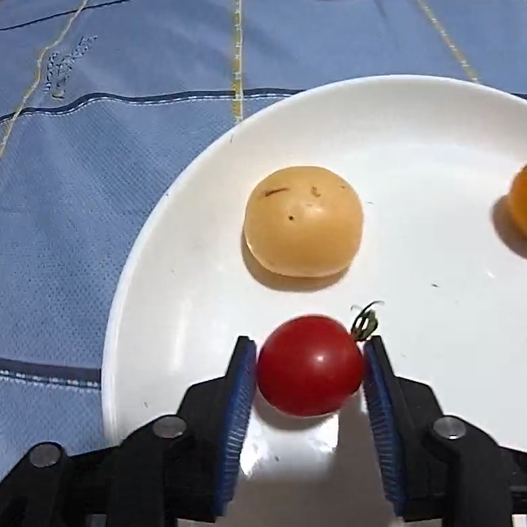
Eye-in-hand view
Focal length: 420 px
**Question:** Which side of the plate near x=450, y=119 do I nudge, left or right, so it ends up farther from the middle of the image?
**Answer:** left

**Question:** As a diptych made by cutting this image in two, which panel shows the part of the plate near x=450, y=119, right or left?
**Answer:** right

